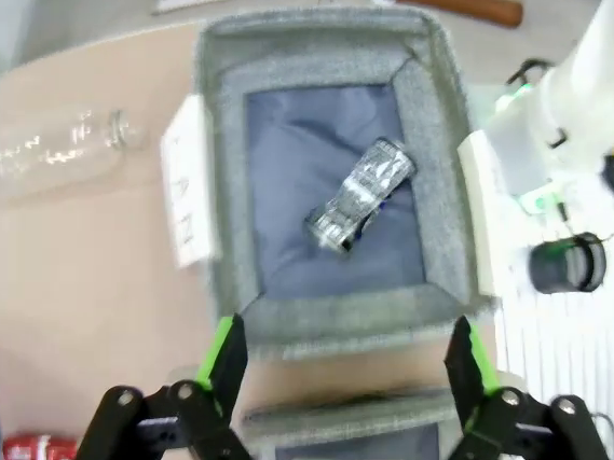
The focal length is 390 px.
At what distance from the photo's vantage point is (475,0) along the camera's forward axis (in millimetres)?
1317

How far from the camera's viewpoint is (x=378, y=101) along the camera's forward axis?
1.268 ft

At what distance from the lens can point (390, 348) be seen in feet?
1.174

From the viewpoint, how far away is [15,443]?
0.970ft

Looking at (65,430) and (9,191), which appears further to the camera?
(9,191)

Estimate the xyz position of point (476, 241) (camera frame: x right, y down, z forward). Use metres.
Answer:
(0.137, 0.009, 0.298)

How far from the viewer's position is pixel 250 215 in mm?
366

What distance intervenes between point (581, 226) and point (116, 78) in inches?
27.22

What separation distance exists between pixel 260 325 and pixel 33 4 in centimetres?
209.3

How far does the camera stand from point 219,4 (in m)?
1.358

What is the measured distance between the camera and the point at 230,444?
7.9 centimetres

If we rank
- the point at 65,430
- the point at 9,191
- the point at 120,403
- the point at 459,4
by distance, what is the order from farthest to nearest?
1. the point at 459,4
2. the point at 9,191
3. the point at 65,430
4. the point at 120,403

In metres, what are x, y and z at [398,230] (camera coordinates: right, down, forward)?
(0.087, 0.000, 0.366)

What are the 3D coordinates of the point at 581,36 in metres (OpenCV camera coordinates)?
(1.273, -0.920, 1.347)

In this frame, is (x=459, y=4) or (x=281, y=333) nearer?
(x=281, y=333)

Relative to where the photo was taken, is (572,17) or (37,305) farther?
(572,17)

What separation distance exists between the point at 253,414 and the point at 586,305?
1.708 ft

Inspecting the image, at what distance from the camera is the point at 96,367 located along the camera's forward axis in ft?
1.149

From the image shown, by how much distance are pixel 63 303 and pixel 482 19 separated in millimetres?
1700

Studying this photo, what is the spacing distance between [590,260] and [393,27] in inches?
15.65

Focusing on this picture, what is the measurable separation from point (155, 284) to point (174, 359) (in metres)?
0.075

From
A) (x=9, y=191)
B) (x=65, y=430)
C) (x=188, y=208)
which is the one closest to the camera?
(x=188, y=208)

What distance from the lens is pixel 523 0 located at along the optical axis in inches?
53.91
